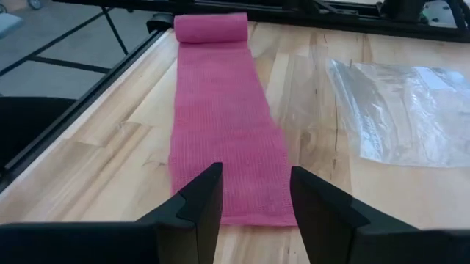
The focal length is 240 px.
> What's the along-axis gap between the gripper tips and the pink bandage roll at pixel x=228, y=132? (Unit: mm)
That'd be 115 mm.
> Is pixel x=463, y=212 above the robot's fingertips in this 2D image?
No.
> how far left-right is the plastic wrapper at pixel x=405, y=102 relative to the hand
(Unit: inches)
About 6.9 in right, I think.
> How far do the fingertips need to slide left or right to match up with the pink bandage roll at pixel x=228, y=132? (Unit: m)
Close to 0.019 m left.
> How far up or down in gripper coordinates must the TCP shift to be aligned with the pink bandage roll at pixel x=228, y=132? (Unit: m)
Move 0.023 m down.
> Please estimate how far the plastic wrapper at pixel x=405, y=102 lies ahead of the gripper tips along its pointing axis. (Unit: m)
0.157 m from the fingertips.
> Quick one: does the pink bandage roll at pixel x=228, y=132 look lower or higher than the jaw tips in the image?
The pink bandage roll at pixel x=228, y=132 is higher in the image.
